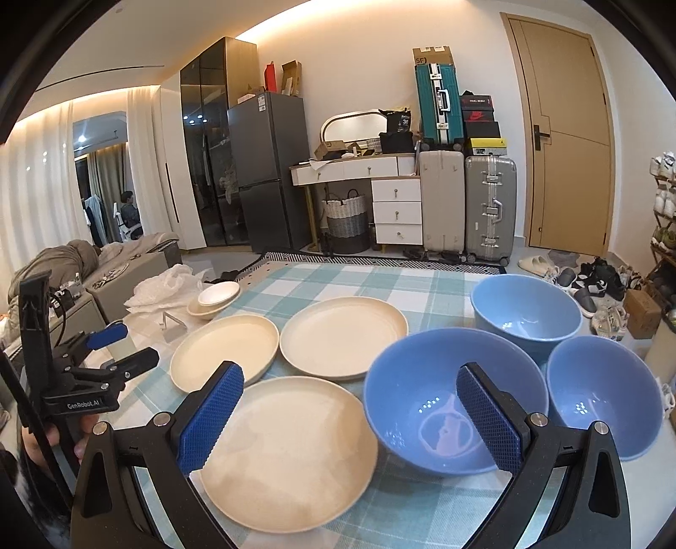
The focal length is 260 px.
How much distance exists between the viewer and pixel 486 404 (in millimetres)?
77

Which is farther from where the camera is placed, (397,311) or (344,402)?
(397,311)

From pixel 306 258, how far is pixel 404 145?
1284 millimetres

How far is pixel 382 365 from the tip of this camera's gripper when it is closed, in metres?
0.148

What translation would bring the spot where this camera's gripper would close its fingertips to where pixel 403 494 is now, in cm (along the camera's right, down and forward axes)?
(5.5, 17.4, 7.5)

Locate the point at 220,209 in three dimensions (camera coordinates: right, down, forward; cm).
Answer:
(-152.9, -97.4, 268.6)

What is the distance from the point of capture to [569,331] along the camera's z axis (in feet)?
0.902

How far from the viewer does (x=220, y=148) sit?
7.446 feet

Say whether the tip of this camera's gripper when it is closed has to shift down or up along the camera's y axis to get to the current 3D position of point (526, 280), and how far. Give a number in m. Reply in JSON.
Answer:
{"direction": "up", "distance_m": 0.057}

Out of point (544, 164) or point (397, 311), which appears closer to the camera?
point (397, 311)

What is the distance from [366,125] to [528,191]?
63.57 inches

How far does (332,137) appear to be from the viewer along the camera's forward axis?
7.200ft

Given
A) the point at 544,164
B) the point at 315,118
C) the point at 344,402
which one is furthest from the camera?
the point at 315,118

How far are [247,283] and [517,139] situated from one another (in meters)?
2.667

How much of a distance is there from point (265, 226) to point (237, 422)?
2391mm

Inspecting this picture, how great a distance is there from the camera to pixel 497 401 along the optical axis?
73mm

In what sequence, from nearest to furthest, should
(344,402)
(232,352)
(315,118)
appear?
(344,402), (232,352), (315,118)

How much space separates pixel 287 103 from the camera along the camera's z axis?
6.338ft

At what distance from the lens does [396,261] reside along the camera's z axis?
2009mm

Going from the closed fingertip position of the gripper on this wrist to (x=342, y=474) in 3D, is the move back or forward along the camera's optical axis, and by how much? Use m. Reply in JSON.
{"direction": "forward", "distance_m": 0.094}

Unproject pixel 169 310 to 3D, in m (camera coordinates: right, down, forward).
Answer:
(-0.705, 0.071, 0.834)

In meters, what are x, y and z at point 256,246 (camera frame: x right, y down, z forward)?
(-0.999, -0.481, 2.611)

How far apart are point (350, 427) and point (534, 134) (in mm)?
2611

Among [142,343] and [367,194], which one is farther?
[367,194]

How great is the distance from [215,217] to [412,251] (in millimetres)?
2343

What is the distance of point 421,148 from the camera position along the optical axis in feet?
5.426

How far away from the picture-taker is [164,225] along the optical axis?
2.735 m
